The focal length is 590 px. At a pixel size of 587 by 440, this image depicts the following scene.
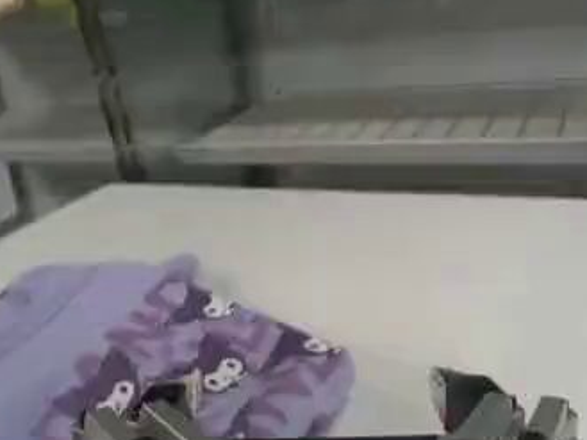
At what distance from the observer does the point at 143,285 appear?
426 millimetres

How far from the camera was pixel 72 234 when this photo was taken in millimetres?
664

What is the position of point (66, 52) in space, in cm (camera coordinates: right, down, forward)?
(-66.0, -48.4, 176.6)

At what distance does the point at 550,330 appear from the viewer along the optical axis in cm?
36.7

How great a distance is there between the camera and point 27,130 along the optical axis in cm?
161.0

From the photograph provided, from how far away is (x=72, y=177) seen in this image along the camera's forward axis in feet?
6.281

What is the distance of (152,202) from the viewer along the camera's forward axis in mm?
726

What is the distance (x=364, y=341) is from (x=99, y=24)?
2.938 feet

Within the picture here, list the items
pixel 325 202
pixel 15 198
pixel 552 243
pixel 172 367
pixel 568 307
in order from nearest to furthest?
pixel 172 367, pixel 568 307, pixel 552 243, pixel 325 202, pixel 15 198

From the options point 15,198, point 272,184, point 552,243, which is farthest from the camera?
point 15,198

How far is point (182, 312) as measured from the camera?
1.264 ft

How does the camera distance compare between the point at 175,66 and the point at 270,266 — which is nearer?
the point at 270,266

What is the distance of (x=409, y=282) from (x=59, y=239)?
40.6cm

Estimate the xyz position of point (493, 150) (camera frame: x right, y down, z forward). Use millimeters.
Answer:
(318, -109, 945)

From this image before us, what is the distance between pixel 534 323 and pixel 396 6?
1051 mm

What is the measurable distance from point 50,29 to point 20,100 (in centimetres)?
28.9

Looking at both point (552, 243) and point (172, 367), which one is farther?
point (552, 243)

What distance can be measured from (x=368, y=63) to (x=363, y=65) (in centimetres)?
1.3

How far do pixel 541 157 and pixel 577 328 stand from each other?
609 mm

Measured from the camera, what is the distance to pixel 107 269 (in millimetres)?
461

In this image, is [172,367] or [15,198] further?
[15,198]

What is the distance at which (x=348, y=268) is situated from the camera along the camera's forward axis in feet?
1.599

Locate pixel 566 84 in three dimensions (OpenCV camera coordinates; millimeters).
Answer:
(542, -267, 1179)
